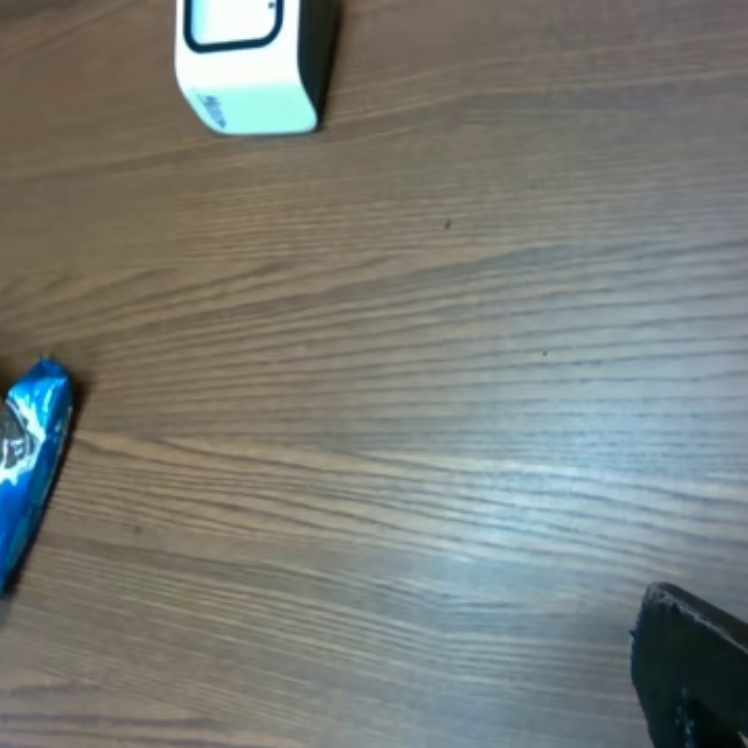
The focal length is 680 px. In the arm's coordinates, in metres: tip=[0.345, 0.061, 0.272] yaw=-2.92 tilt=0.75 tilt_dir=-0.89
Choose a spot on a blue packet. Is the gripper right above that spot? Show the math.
Blue packet: pixel (19, 478)
Going straight down, the gripper lands at: (514, 550)
Error right in the image ~ -0.318 m
Error up in the image ~ 0.042 m
Image right, in the arm's axes = (cos(yaw), sin(yaw)) = (cos(-2.92), sin(-2.92)) = (-0.976, -0.220)
Image up, in the arm's axes = (-sin(yaw), cos(yaw)) = (0.220, -0.976)
Move = error right * image right + error up * image up = -0.318 * (-0.976, -0.220) + 0.042 * (0.220, -0.976) = (0.320, 0.029) m
Target = tip + move = (0.345, 0.061) + (0.320, 0.029) = (0.665, 0.090) m
Length of the move = sqrt(0.320**2 + 0.029**2) = 0.321 m
Lined up (within 0.02 m)? 0.321 >= 0.02, so no
